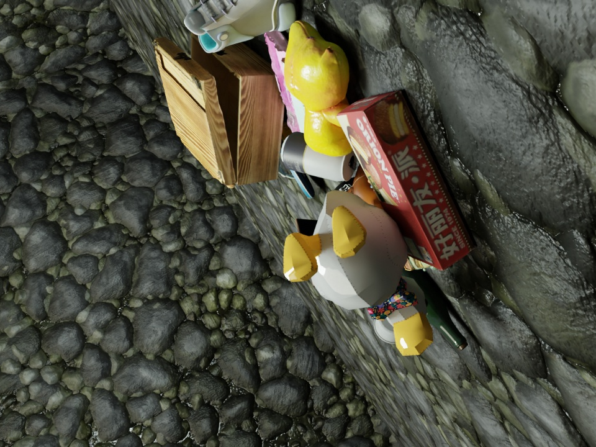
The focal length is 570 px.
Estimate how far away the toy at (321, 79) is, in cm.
83.3
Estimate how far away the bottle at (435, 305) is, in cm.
98.8
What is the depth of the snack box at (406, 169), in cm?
76.6
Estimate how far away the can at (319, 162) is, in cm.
93.0
